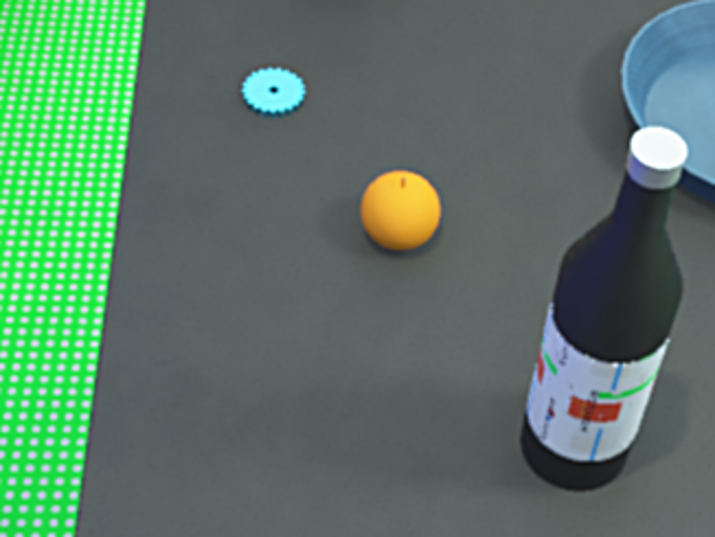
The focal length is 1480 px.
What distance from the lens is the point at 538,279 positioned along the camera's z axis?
1117 millimetres

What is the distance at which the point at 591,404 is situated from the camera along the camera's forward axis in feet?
3.02

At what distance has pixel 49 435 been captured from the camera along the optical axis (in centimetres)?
183.4

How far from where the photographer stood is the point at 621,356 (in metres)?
0.88

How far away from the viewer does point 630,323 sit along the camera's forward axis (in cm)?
85.6

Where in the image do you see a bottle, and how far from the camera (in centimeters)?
(608, 327), 86.0 centimeters

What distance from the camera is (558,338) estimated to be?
0.90 m

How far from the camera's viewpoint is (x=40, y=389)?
1875 millimetres

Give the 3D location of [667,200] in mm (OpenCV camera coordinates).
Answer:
(173, -38, 810)

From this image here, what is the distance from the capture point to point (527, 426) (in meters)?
1.00

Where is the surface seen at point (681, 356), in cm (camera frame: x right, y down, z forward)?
(23.9, 6.5, 107.8)

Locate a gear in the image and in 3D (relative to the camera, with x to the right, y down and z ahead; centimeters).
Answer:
(273, 93), at (-6.9, -14.5, 122.9)

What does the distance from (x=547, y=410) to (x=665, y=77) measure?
424mm
